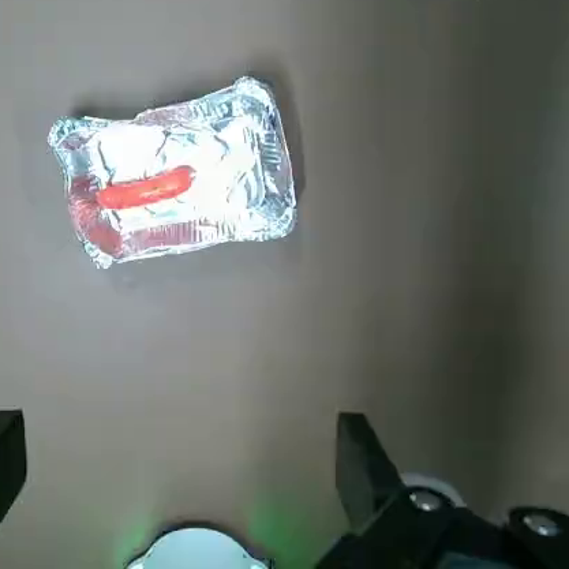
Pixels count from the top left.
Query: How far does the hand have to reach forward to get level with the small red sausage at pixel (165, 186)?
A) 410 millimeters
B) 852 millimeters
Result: A) 410 millimeters
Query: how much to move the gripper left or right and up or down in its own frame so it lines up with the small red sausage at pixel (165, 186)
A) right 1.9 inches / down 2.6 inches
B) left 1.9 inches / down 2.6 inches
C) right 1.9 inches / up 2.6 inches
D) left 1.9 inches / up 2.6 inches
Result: D) left 1.9 inches / up 2.6 inches
